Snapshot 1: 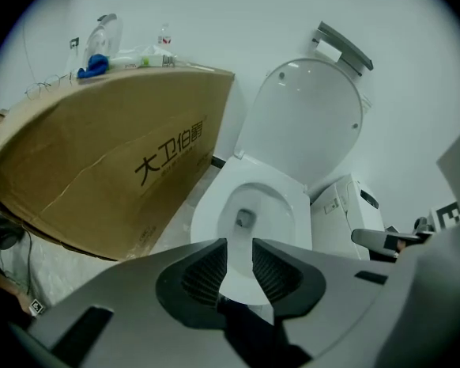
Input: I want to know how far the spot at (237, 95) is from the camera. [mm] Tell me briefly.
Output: Somewhere near 559 mm.
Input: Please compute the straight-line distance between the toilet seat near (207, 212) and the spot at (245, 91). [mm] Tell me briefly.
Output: Just about 625 mm.
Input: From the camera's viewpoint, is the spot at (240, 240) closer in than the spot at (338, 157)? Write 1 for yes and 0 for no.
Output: 0
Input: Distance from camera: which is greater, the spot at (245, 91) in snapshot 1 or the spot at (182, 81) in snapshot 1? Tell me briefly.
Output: It would be the spot at (245, 91) in snapshot 1.
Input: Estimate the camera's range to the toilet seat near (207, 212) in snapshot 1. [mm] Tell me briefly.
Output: Roughly 294 mm from the viewpoint.
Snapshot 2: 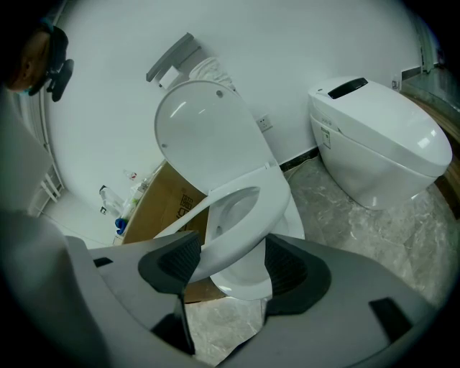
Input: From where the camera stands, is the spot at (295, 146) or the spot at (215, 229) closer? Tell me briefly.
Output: The spot at (215, 229) is nearer.
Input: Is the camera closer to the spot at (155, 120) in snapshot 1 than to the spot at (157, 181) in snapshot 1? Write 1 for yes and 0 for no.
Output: 1
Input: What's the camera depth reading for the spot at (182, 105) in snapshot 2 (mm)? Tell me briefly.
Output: 278 mm.
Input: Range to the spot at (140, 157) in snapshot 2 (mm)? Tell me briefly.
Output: The spot at (140, 157) in snapshot 2 sits about 711 mm away.
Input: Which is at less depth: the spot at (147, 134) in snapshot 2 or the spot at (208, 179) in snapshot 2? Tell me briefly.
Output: That would be the spot at (208, 179) in snapshot 2.
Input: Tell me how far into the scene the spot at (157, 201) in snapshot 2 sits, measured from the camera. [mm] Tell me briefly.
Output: It's roughly 468 mm from the lens.
